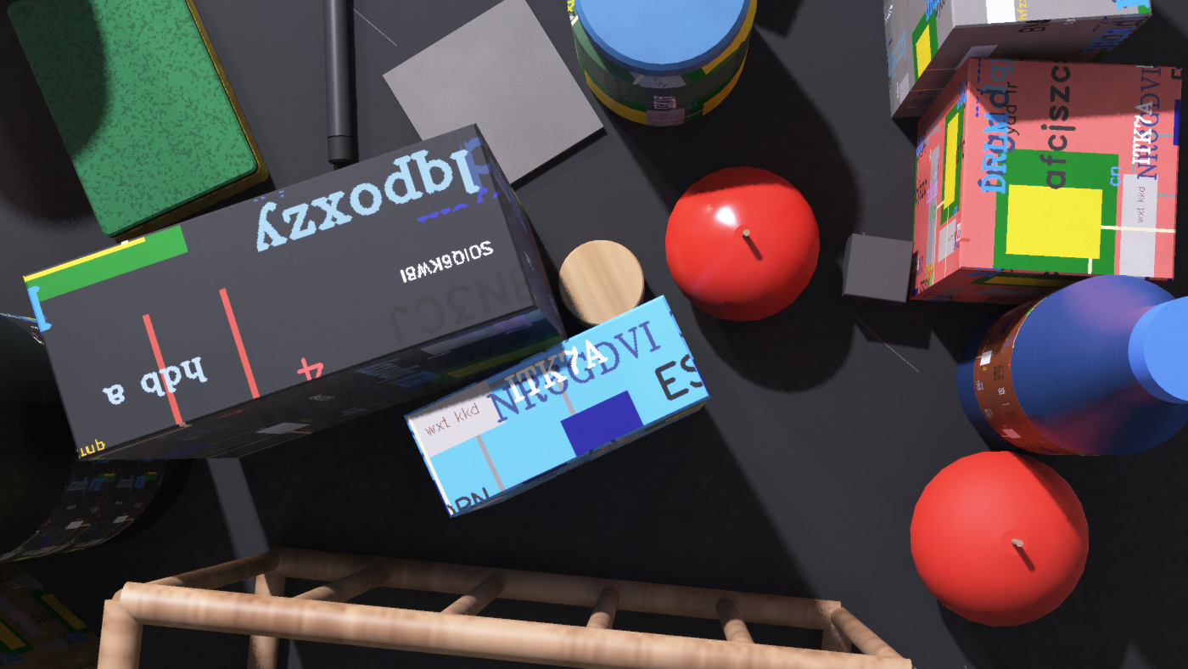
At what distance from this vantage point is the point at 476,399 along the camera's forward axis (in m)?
0.564

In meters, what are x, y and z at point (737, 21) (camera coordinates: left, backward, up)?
(-0.051, -0.653, 0.112)

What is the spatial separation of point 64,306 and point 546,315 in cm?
15.3

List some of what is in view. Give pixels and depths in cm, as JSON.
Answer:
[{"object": "box", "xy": [298, 307], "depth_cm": 54.7}]

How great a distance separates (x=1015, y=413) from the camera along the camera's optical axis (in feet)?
2.111

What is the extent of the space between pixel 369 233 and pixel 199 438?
4.29 inches

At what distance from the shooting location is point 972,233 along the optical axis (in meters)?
0.623

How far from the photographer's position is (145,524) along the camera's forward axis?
73.8 centimetres

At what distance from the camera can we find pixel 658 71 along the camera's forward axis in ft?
2.153

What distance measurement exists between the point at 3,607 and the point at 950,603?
360mm

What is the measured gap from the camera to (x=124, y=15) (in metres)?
0.740

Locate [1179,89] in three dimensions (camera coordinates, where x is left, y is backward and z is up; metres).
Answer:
(-0.200, -0.624, 0.084)

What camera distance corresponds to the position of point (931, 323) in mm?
747

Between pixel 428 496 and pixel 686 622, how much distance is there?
0.117 metres

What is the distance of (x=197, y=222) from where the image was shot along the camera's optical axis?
0.550 metres

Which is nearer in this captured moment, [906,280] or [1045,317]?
[1045,317]

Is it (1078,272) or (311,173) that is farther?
(311,173)
